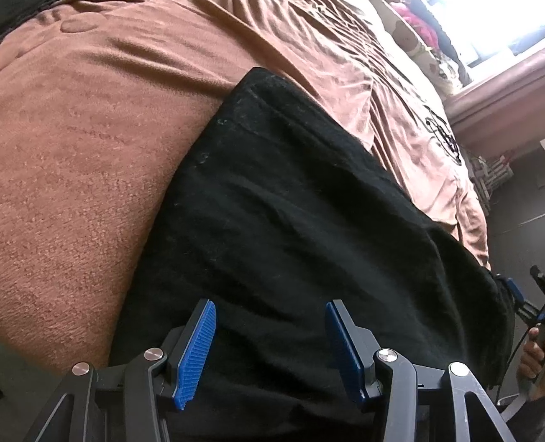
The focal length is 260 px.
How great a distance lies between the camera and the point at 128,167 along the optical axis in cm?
14.1

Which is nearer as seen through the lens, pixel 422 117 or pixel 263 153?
pixel 263 153

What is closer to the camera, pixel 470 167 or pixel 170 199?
pixel 170 199

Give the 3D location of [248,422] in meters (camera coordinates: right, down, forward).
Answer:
(-0.012, 0.101, 0.100)

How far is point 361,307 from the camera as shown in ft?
0.552

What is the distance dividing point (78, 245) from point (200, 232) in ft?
0.225

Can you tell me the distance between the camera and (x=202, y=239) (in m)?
0.127

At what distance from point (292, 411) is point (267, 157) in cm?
16.1

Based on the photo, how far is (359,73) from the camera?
43.3 cm

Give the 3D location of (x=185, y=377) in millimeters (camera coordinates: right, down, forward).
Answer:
(-27, 48, 66)

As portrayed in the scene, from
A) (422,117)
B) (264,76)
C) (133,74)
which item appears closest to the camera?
(133,74)

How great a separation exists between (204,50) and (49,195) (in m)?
0.213

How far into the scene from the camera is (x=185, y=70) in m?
0.191

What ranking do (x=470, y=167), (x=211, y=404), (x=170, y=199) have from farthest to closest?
(x=470, y=167) → (x=170, y=199) → (x=211, y=404)

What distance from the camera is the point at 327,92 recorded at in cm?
33.8

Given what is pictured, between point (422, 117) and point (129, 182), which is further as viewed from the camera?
point (422, 117)

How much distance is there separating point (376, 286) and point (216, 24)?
35.7 cm

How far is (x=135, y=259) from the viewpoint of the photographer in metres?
0.125

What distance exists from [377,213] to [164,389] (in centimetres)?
21.1

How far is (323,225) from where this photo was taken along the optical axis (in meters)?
0.185

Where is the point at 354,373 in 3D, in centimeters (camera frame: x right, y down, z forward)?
(2.7, 4.9, 6.9)

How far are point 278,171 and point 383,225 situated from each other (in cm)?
11.0

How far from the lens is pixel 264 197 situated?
0.163 m
